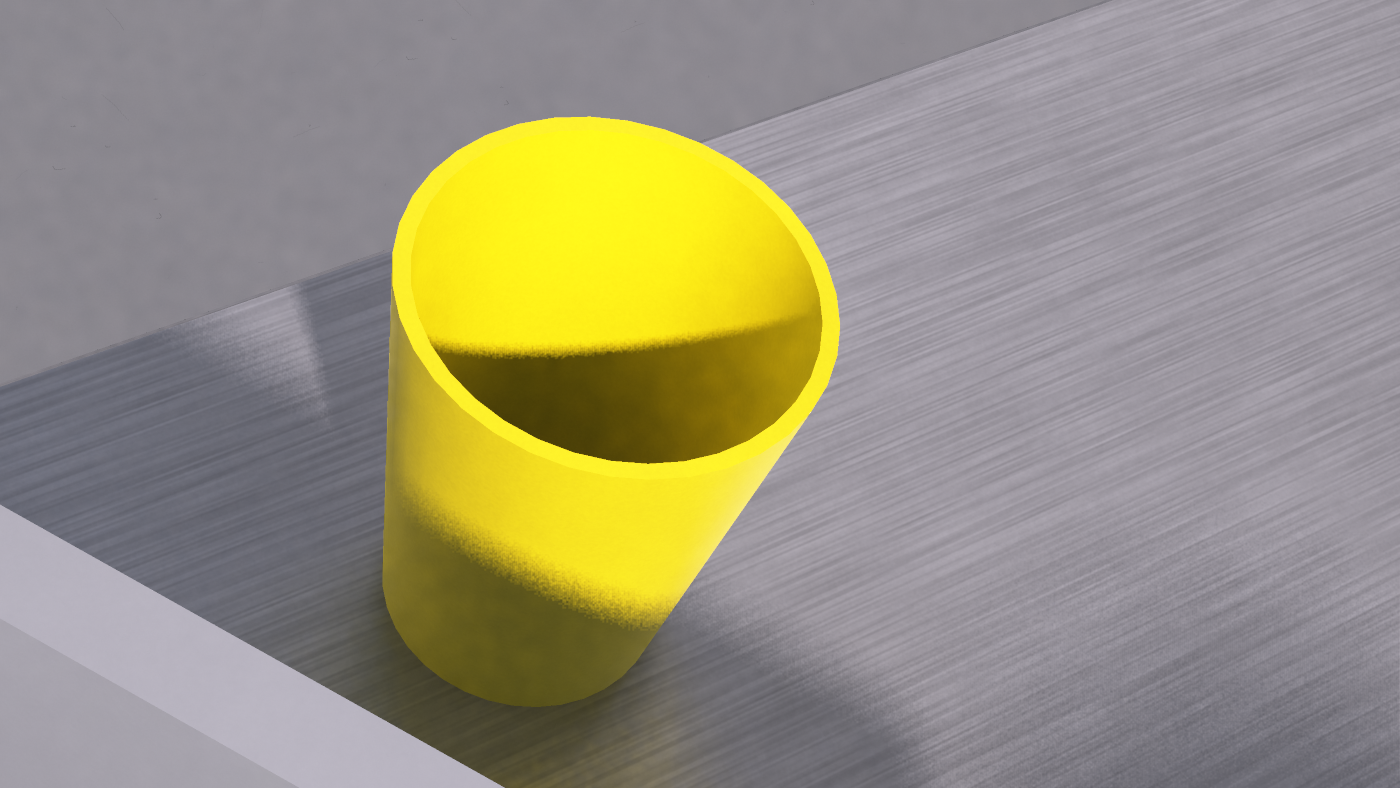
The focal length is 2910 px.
How far do you reckon pixel 628,533 is from the cup near 592,353?
Options: 7.0 centimeters | 1.4 centimeters | 3.2 centimeters | 0.7 centimeters
-> 7.0 centimeters
depth check: pixel 628,533 beyond pixel 546,440?
Options: No | Yes
-> No
Tell me the distance between the camera and pixel 441,231.
Options: 48.7 centimeters | 205.9 centimeters | 100.1 centimeters
-> 48.7 centimeters
How far does the cup near 592,353 lie from the point of view of this shot?
Options: 104.7 centimeters | 27.0 centimeters | 53.1 centimeters
-> 53.1 centimeters
Tell me the distance from the viewpoint to pixel 464,197.
Options: 22.6 centimeters | 33.2 centimeters | 48.8 centimeters | 15.4 centimeters
-> 48.8 centimeters
Is pixel 587,334 in excess of 30 centimeters from the lens?
Options: Yes | No
-> Yes
Which one is closer up, pixel 638,457 or pixel 254,153?
Options: pixel 638,457 | pixel 254,153
-> pixel 638,457
Could you tell me how far apart pixel 254,153 and pixel 464,197 really are?
Options: 48.1 centimeters | 72.8 centimeters | 110.0 centimeters | 166.3 centimeters
-> 110.0 centimeters
